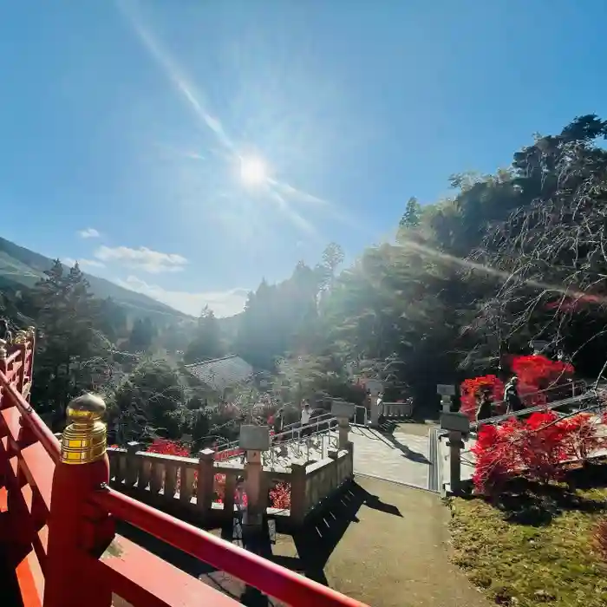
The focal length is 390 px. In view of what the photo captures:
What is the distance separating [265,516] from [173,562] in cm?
172

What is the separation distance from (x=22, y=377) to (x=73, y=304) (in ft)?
69.6

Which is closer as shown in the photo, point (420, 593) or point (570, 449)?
point (420, 593)

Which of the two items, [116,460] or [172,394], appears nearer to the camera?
[116,460]

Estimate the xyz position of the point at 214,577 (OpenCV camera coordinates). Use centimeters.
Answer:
(-104, 320, 460)

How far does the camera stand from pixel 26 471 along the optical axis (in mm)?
2330

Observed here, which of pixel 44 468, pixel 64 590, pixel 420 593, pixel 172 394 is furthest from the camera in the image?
pixel 172 394

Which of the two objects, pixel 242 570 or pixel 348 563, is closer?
pixel 242 570

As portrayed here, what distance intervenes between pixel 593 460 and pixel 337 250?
149 feet

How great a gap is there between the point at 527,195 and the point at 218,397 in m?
21.4

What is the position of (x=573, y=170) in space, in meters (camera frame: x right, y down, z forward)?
(3.66, -1.80, 5.33)

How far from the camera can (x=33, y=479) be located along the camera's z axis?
2.19 m

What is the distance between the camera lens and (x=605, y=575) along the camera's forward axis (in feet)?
15.4

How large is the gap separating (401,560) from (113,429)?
16.3m

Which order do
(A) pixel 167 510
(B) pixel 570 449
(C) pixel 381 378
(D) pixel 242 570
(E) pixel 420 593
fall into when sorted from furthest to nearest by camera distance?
(C) pixel 381 378 → (B) pixel 570 449 → (A) pixel 167 510 → (E) pixel 420 593 → (D) pixel 242 570

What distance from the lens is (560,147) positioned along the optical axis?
18.8 ft

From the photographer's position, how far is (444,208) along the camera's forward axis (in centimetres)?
2814

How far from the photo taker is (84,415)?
60.2 inches

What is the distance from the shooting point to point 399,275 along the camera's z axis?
27875mm

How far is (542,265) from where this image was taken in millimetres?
5348

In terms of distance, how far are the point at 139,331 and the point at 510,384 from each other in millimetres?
36062

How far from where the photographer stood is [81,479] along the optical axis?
1571 millimetres

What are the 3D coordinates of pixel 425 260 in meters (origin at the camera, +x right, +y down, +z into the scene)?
(7.98, -2.81, 25.75)
